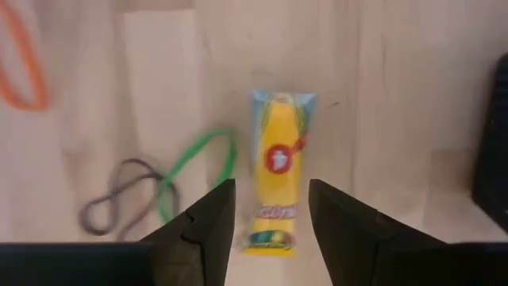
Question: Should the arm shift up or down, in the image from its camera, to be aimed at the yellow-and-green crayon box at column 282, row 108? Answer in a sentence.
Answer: The gripper should go up.

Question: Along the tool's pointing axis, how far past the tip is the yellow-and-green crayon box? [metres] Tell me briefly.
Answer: About 0.031 m, forward only.

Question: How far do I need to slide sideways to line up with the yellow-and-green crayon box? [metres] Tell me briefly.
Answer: Estimate: 0.005 m right.

